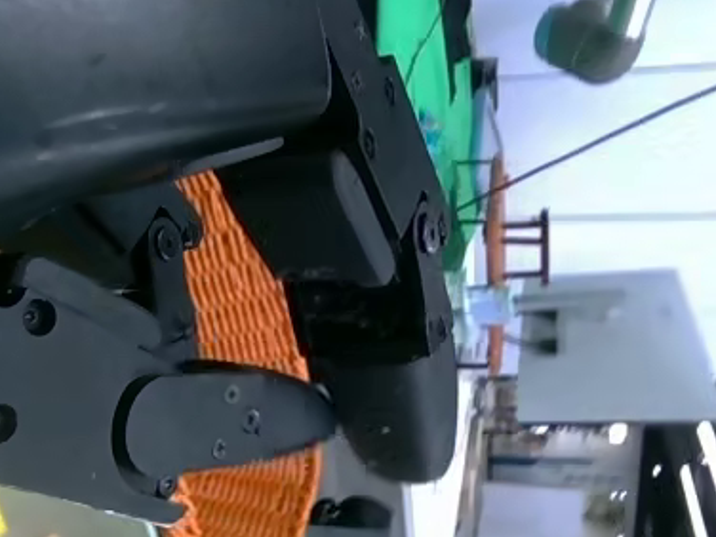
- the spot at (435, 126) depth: 1.01 m.
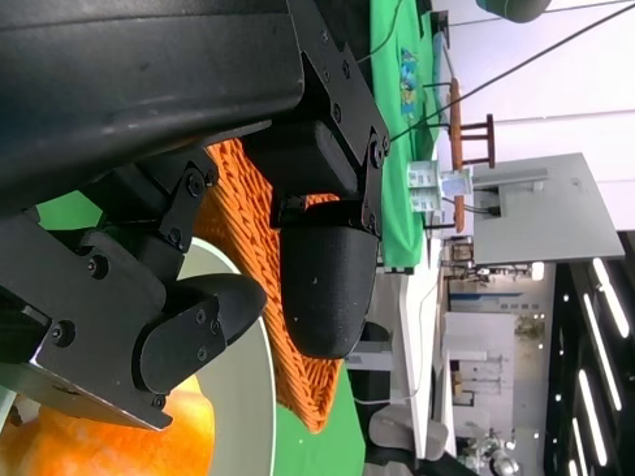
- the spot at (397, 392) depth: 1.38 m.
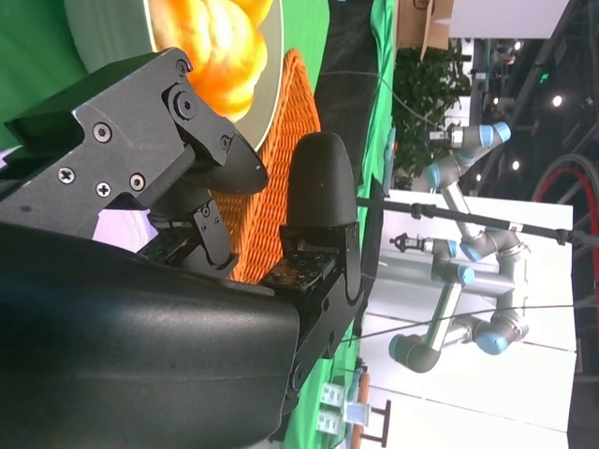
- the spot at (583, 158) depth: 3.59 m.
